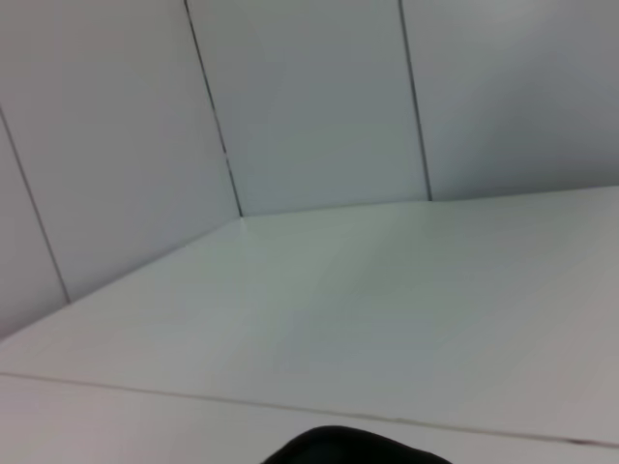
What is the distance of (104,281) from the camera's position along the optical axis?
0.951m

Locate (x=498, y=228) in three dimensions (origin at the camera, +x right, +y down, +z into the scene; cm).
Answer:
(23.7, -0.6, 76.2)

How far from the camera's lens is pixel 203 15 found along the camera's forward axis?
1.051 meters

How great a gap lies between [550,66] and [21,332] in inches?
31.79

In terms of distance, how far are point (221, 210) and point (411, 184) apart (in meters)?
0.386

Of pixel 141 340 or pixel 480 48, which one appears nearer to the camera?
pixel 141 340

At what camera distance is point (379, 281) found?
0.675 m

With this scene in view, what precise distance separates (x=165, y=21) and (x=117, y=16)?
0.097 meters

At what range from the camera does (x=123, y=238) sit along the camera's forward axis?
3.196 feet

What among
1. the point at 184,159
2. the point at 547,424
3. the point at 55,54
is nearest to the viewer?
the point at 547,424

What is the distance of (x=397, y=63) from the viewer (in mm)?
910

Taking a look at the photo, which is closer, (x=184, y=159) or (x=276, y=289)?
(x=276, y=289)

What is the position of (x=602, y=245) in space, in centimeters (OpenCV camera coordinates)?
(30.4, 1.2, 62.6)

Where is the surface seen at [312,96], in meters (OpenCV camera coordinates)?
(-0.004, -0.235, 1.002)

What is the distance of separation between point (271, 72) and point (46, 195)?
420mm

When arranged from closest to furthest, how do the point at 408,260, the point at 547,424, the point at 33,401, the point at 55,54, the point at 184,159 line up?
the point at 547,424
the point at 33,401
the point at 408,260
the point at 55,54
the point at 184,159

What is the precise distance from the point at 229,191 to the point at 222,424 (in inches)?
29.48

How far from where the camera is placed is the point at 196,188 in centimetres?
109.3

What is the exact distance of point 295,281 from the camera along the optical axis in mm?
746

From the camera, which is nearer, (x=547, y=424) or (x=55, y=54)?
(x=547, y=424)

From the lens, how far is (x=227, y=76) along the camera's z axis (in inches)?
42.25

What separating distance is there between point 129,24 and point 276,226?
41.5 centimetres

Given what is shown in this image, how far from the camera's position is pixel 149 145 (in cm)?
100.9
